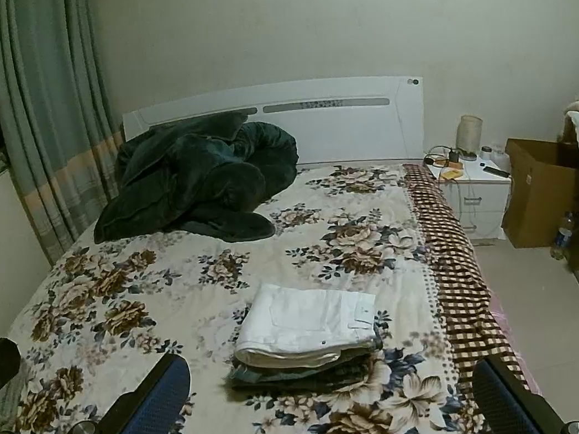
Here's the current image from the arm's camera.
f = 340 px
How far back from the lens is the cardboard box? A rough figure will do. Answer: 5 ft
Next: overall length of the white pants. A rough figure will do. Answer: 1 ft
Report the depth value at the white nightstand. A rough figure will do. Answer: 6 ft
